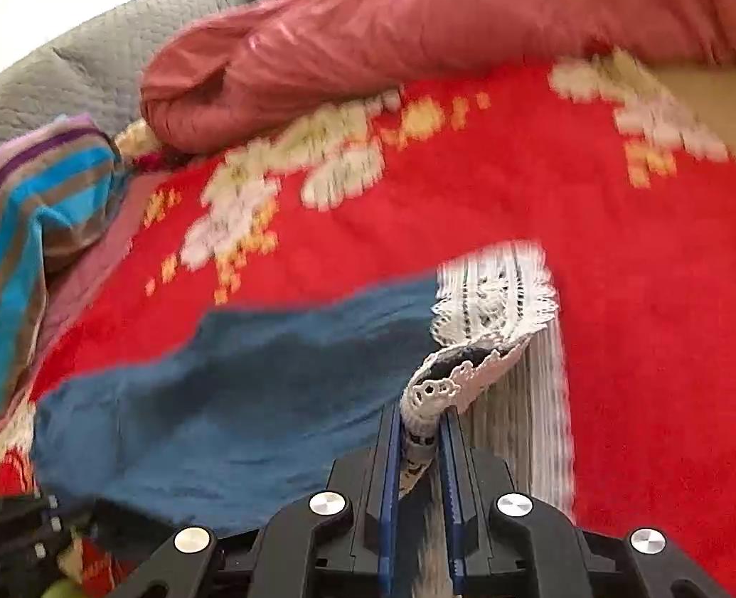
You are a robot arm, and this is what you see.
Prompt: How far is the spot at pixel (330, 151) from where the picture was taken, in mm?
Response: 564 mm

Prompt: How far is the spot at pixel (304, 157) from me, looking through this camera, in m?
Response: 0.585 m

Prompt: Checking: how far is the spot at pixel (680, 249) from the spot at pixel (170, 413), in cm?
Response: 39.1 cm

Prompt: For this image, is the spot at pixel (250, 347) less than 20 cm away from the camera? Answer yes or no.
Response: no

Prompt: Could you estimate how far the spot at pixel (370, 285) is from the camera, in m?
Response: 0.344 m

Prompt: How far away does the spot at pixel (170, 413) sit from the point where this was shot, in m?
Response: 0.321 m

